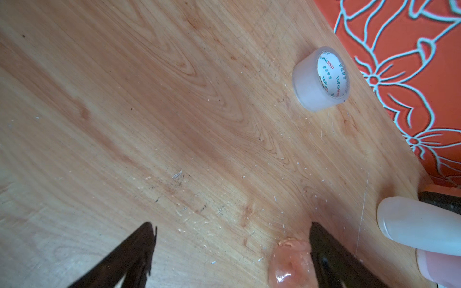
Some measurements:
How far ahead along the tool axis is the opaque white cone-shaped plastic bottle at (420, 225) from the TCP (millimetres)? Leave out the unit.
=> 129
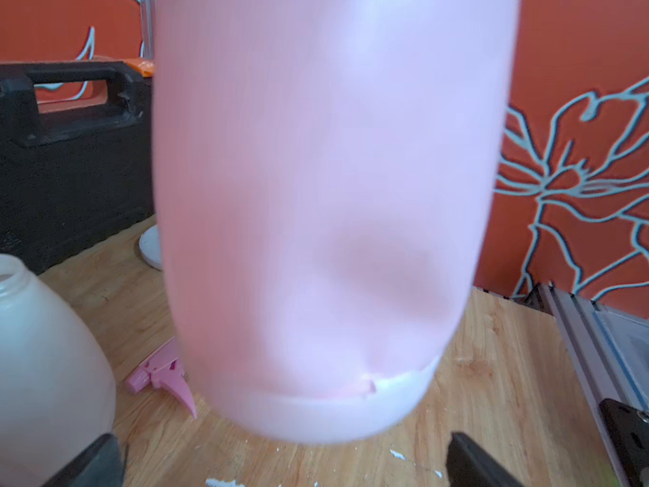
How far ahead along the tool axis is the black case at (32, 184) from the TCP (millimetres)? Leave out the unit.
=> 243
